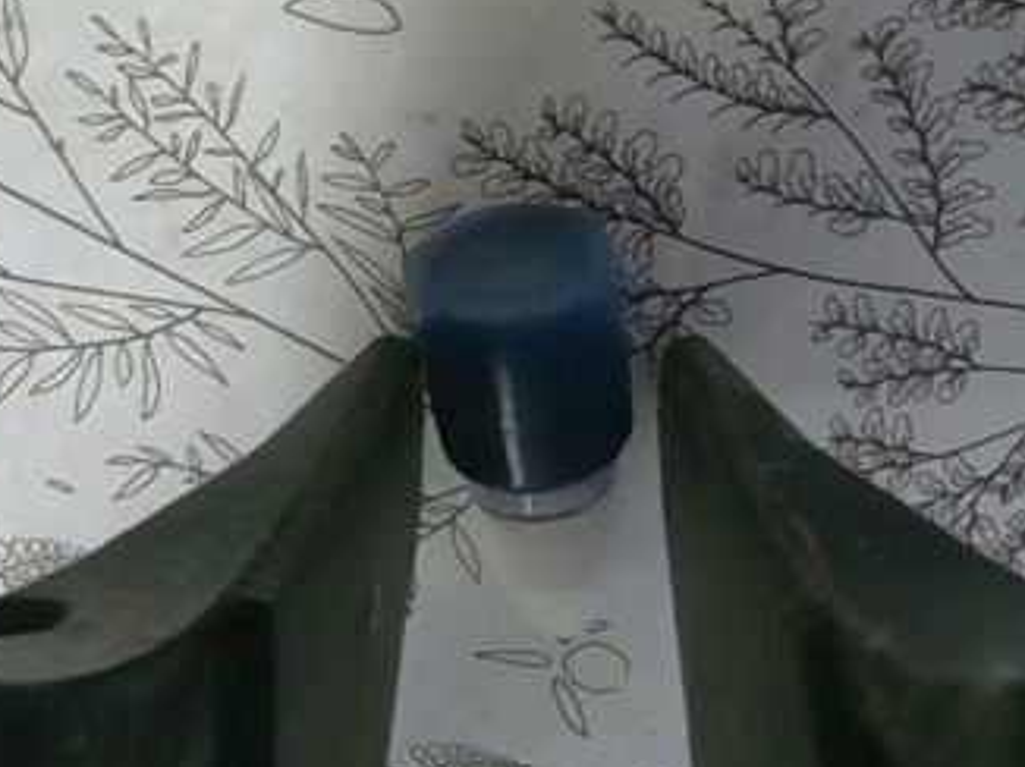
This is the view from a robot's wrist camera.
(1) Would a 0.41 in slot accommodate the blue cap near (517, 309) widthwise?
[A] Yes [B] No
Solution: [B]
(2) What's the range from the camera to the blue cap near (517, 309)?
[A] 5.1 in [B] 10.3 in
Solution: [A]
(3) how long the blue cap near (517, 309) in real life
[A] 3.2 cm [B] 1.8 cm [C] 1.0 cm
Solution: [A]
